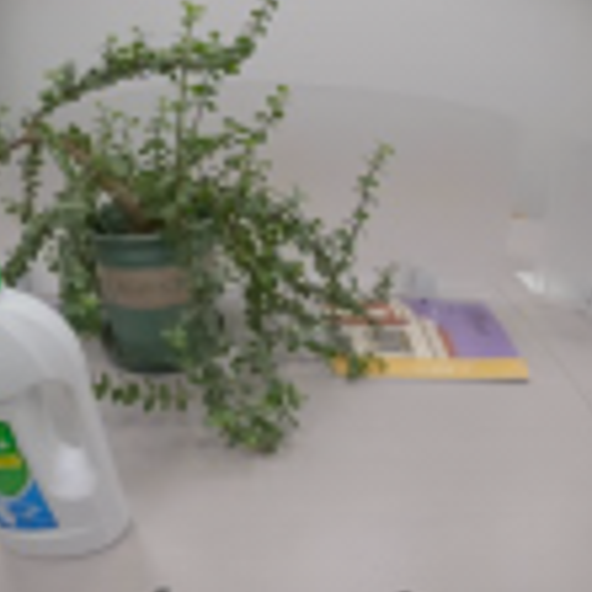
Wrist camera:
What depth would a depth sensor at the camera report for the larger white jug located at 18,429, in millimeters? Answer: ~233 mm
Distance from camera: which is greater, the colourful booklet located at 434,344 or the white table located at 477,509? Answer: the colourful booklet
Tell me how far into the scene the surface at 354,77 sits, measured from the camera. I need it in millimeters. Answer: ~2227 mm
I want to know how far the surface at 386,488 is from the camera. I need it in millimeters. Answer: ~380 mm
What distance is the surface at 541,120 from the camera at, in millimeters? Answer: ~2315 mm
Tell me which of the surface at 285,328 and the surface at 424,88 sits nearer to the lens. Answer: the surface at 285,328
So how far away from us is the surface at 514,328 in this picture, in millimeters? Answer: ~667 mm
